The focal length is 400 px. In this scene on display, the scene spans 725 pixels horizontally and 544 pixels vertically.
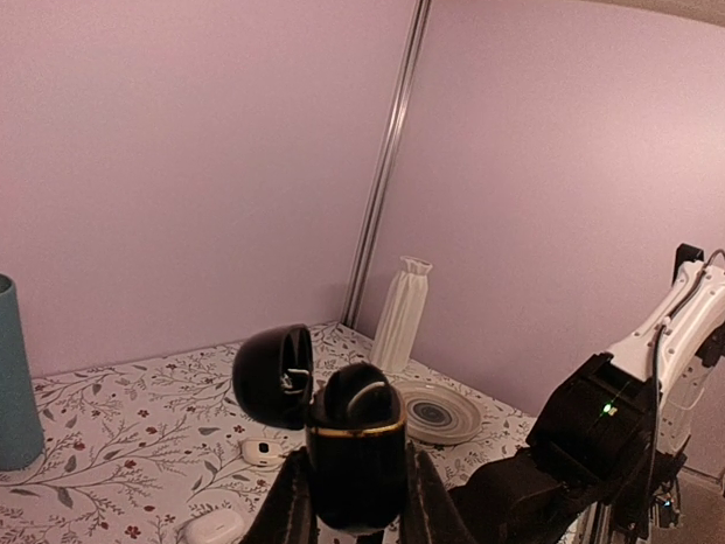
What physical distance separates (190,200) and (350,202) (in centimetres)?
42.9

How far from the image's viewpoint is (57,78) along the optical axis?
374mm

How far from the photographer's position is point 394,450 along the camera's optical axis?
7.5 centimetres

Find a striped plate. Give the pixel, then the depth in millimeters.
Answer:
[437, 413], 681 millimeters

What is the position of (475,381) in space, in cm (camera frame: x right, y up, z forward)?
(26.3, -25.3, 87.6)

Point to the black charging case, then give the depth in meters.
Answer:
[357,453], 0.072 meters

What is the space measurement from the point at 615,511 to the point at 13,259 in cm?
96.1

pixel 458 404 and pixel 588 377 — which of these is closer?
pixel 588 377

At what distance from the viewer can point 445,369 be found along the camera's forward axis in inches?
36.35

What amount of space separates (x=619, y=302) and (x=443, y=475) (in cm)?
48.4

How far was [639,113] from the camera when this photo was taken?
625 millimetres

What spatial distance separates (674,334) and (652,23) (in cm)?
75.2

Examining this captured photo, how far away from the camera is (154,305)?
615 millimetres

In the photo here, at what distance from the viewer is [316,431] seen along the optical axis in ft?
0.24

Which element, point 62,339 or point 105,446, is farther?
point 62,339

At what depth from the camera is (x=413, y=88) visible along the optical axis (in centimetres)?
93.7

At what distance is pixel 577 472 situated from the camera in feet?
0.73

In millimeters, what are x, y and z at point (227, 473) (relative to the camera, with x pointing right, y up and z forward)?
(-168, -253, 436)
